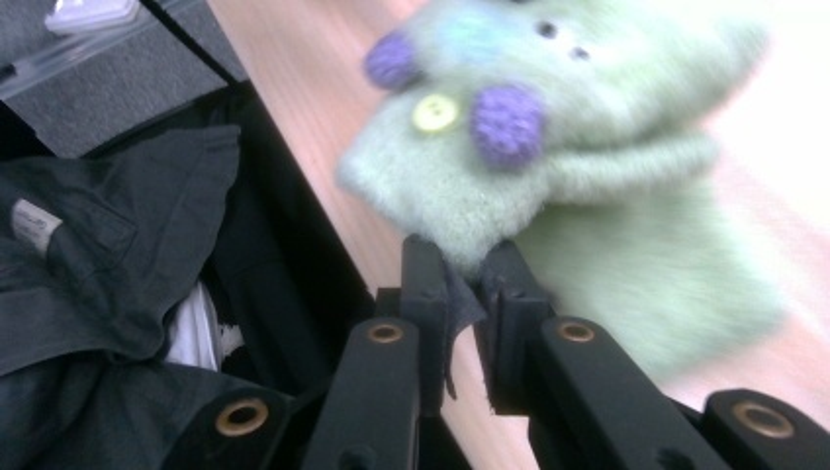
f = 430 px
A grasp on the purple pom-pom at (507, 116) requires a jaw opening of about 0.013 m.
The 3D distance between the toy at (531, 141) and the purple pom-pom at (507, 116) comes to 0.007 m.
